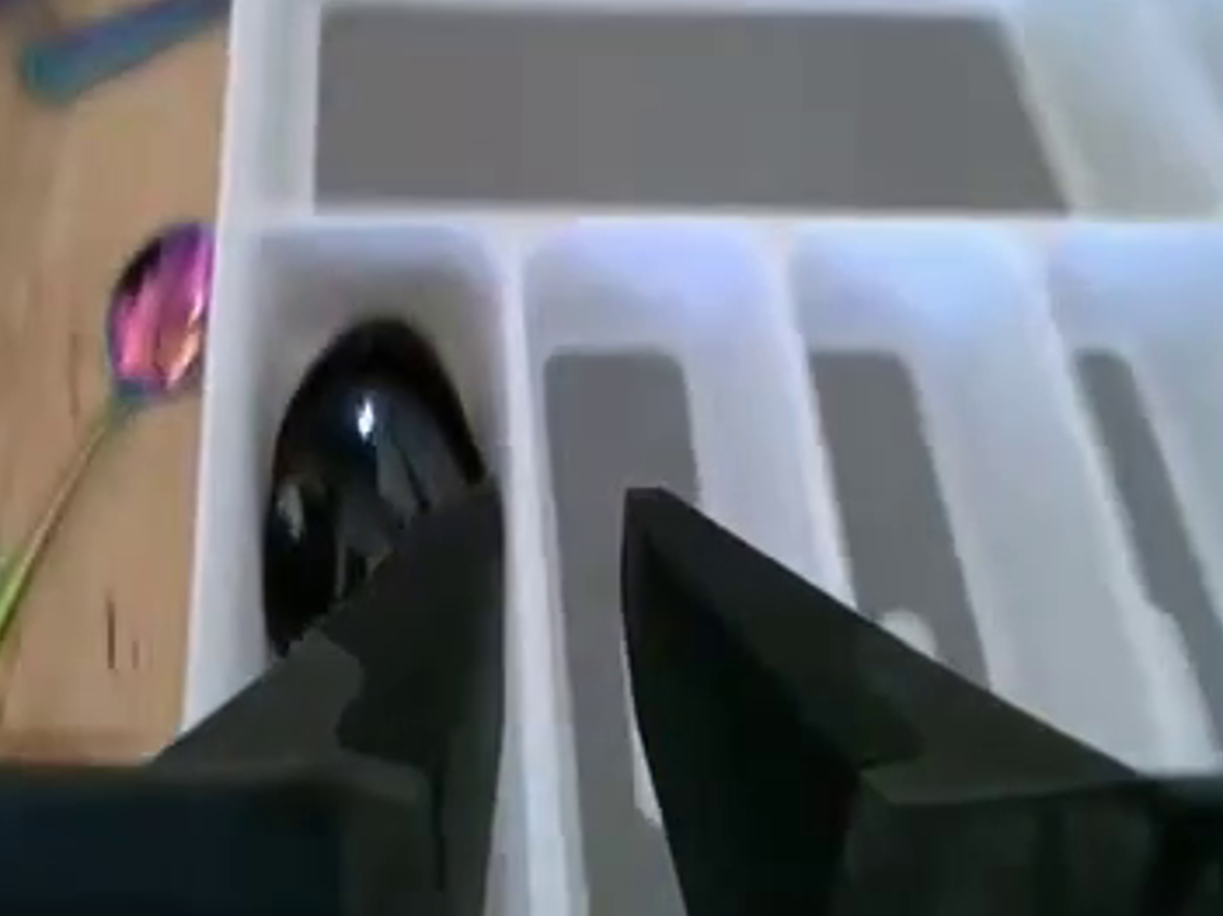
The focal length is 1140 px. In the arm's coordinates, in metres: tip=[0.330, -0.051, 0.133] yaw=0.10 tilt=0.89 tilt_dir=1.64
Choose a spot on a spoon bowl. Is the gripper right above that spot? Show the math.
Spoon bowl: at (367, 496)
Spot straight below the gripper: (476, 791)
Offset right in the image ≈ -0.024 m
Offset up in the image ≈ 0.053 m
Image right, in the arm's axes = (cos(yaw), sin(yaw)) = (cos(0.10), sin(0.10)) = (0.995, 0.100)
Image up, in the arm's axes = (-sin(yaw), cos(yaw)) = (-0.100, 0.995)
Move = offset right * image right + offset up * image up = -0.024 * (0.995, 0.100) + 0.053 * (-0.100, 0.995) = (-0.029, 0.050) m
Goal = tip + move = (0.330, -0.051) + (-0.029, 0.050) = (0.301, -0.001) m
Length of the move = sqrt((-0.029)^2 + 0.050^2) = 0.058 m
Lined up (within 0.02 m)? 0.058 >= 0.02, so no
